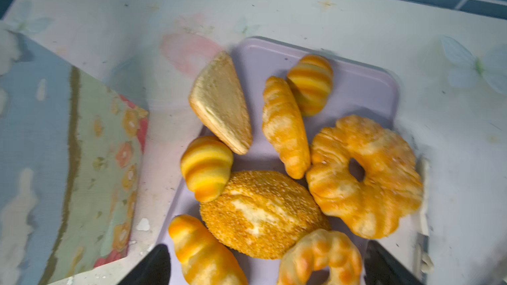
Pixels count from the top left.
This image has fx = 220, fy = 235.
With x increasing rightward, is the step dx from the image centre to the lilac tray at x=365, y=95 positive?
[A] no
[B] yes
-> [B]
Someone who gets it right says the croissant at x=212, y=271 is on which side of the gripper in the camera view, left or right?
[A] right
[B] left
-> [B]
